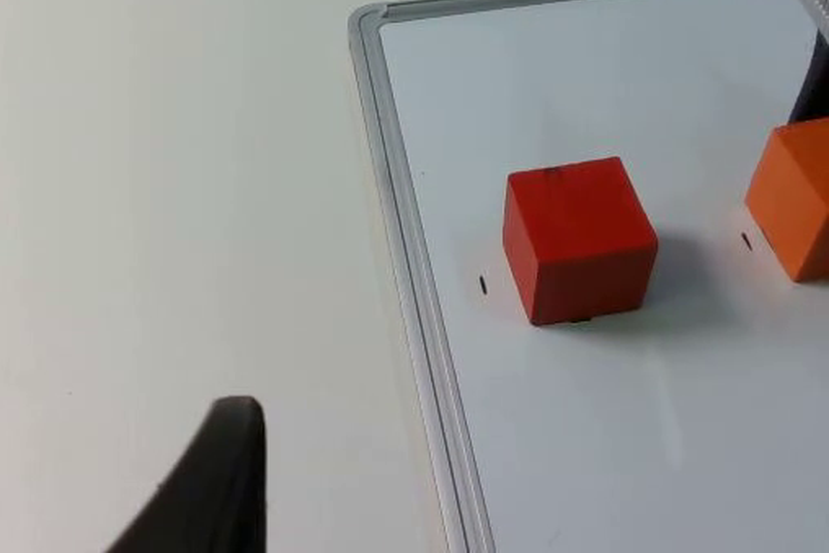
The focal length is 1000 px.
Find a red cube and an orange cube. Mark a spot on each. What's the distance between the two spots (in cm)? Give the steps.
Red cube: pixel (578, 242), depth ≈ 41.0 cm
Orange cube: pixel (793, 198), depth ≈ 44.2 cm
Offset in the image plane ≈ 10.4 cm
Depth offset = 44.2 - 41.0 = 3.2 cm
Total distance = √(offset in the image plane² + depth offset²) = √(10.4² + 3.2²) = 10.9 cm
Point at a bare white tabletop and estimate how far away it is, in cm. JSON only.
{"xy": [79, 178], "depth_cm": 52.6}
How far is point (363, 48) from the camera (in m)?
0.583
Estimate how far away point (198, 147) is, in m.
0.537
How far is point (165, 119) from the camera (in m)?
0.552
